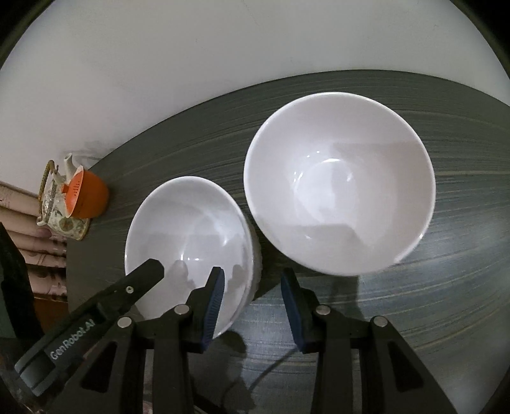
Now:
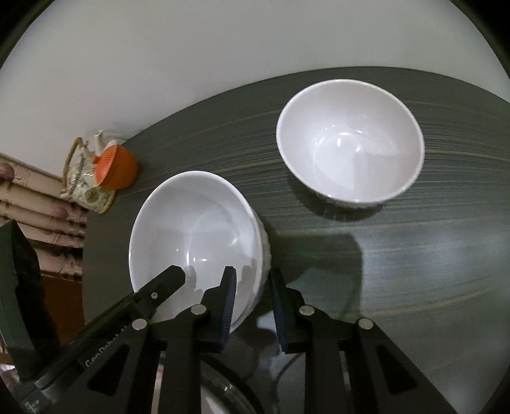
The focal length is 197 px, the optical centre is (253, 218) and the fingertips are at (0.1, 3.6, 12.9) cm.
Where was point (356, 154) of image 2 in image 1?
[346, 182]
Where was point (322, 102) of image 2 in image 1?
[305, 121]
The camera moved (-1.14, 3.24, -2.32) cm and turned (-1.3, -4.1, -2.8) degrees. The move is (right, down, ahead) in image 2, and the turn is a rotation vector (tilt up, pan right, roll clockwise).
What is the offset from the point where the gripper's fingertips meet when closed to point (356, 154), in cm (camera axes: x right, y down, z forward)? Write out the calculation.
Match in image 1: (346, 182)
Lens distortion: too large to triangulate
Depth by eye ≈ 16.0 cm
Right of the camera ≈ 9.8 cm
Down from the camera ≈ -6.1 cm
From the fingertips = (right, down, depth) − fingertips = (9.8, -6.1, 16.0) − (0.1, 3.6, 12.9) = (9.7, -9.7, 3.1) cm
Would the fingertips close on that exact spot? no
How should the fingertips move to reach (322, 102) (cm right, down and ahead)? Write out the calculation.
Match in image 1: (305, 121)
Lens distortion: too large to triangulate
Depth by eye ≈ 14.0 cm
Right of the camera ≈ 6.0 cm
Down from the camera ≈ -10.0 cm
From the fingertips = (right, down, depth) − fingertips = (6.0, -10.0, 14.0) − (0.1, 3.6, 12.9) = (5.9, -13.6, 1.1) cm
Would the fingertips close on that exact spot? no
